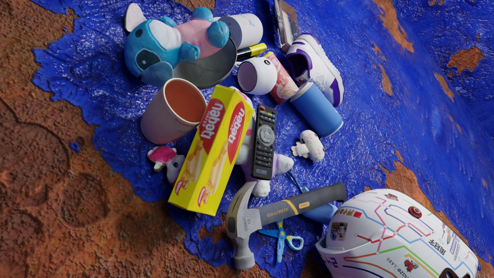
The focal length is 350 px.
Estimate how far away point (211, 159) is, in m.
0.557
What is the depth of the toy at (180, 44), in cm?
65.6
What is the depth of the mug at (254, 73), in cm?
84.9
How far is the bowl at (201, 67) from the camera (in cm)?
72.6
